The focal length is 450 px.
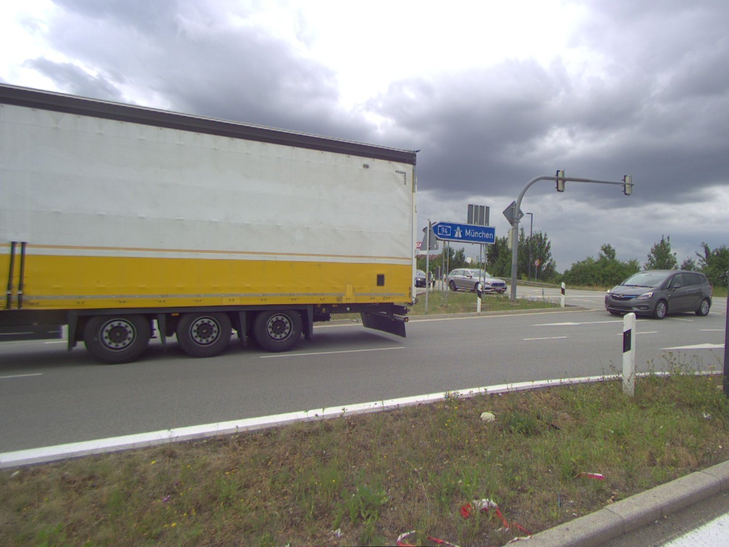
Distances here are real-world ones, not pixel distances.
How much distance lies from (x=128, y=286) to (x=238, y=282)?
169cm

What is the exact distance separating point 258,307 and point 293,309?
67 centimetres

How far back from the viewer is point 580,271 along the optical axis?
1717 inches

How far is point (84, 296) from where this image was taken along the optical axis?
7286 mm

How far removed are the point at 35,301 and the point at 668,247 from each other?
48.6 m

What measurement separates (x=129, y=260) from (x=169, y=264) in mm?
588

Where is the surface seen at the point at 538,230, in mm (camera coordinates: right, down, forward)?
(19660, -4647, 49467)

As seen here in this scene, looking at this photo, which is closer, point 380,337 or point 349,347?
point 349,347

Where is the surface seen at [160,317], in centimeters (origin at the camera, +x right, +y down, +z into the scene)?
(-407, 85, 928)

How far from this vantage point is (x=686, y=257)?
4150 centimetres

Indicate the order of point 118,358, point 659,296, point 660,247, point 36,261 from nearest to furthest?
point 36,261 < point 118,358 < point 659,296 < point 660,247

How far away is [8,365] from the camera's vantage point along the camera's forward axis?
23.6ft

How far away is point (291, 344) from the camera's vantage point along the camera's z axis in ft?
29.4

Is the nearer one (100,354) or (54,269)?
(54,269)

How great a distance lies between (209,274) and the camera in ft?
26.4

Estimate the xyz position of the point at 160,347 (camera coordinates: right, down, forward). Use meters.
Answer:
(-3.39, 1.19, 7.71)

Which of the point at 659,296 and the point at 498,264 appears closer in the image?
the point at 659,296

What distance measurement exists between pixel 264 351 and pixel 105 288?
2.70 meters

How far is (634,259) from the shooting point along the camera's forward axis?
42930 millimetres

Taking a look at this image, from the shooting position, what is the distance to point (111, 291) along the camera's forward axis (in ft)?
24.8

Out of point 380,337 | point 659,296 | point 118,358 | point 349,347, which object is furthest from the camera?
point 659,296

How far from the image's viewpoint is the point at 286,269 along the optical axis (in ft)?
28.1

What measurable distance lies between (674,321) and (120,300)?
14318 mm
